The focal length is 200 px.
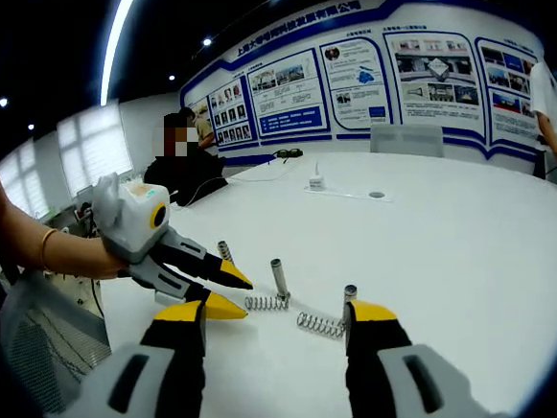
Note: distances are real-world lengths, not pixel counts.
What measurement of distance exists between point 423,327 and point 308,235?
251 mm

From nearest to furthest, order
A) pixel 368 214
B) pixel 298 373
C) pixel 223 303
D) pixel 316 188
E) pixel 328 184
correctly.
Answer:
pixel 298 373
pixel 223 303
pixel 368 214
pixel 316 188
pixel 328 184

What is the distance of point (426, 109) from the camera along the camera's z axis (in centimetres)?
139.5

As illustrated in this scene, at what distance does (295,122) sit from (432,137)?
6.441 feet

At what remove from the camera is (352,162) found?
81.3 centimetres

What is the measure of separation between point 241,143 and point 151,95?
279.4 cm

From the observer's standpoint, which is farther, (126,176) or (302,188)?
(126,176)

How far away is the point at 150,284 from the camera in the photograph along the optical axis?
15.7cm

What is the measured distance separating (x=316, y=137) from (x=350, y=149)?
46.0cm

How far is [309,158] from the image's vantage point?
3.355 feet

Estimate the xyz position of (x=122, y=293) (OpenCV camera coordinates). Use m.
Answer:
(-0.285, 0.155, 0.261)

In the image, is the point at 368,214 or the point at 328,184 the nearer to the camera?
the point at 368,214

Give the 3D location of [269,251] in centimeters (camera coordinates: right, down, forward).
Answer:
(-1.4, 7.2, 33.4)

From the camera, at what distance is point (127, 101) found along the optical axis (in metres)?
3.093

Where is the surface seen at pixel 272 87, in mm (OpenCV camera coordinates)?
(-76, -1669, 2417)

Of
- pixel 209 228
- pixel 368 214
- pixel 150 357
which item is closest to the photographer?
pixel 150 357

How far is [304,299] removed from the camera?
0.225 meters

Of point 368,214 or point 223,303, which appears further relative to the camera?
point 368,214

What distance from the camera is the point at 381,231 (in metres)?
0.322

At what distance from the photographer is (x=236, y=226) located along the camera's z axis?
446mm

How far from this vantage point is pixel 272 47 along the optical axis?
207.9cm

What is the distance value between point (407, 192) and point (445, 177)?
220mm

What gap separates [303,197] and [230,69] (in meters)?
3.246
